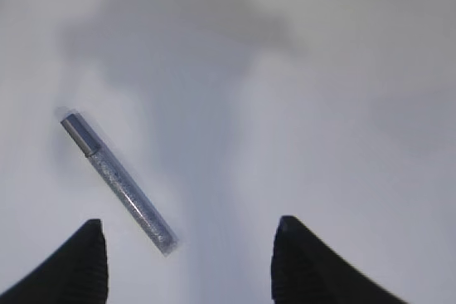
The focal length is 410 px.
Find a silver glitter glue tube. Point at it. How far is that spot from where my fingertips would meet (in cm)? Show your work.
Where the fingertips would meet: pixel (188, 229), depth ≈ 12.1 cm
Silver glitter glue tube: pixel (103, 159), depth ≈ 30.1 cm
Ahead = object depth - fingertip depth = 30.1 - 12.1 = 18.0 cm
Right of the fingertips ≈ -6.5 cm
Down from the fingertips ≈ -1.4 cm
Total distance = sqrt(ahead^2 + right^2 + down^2) = sqrt(18.0^2 + (-6.5)^2 + (-1.4)^2) = 19.2 cm
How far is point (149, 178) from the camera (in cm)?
31.7
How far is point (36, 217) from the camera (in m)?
0.308
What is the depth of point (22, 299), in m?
0.077
